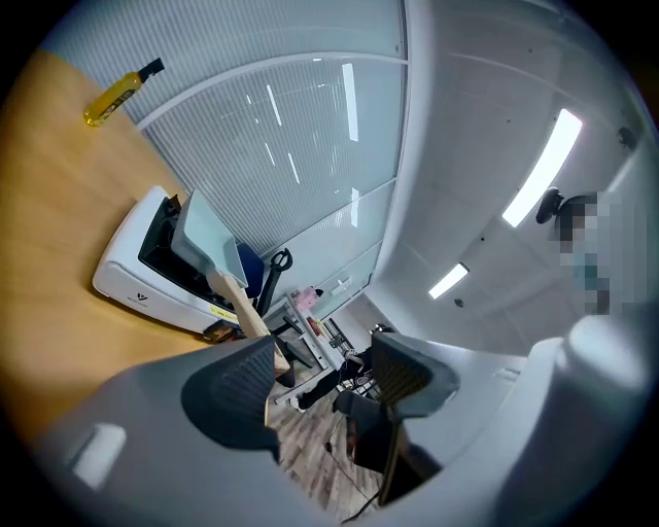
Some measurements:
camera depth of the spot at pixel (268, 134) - 62 cm.
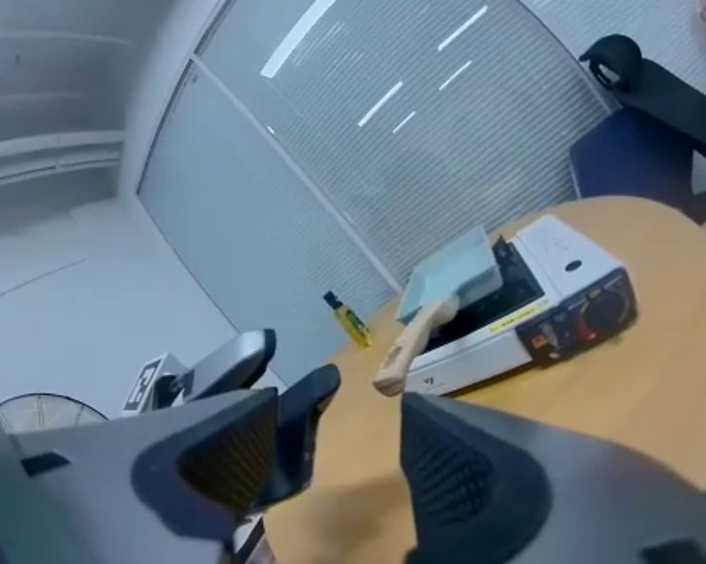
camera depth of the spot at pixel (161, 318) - 136 cm.
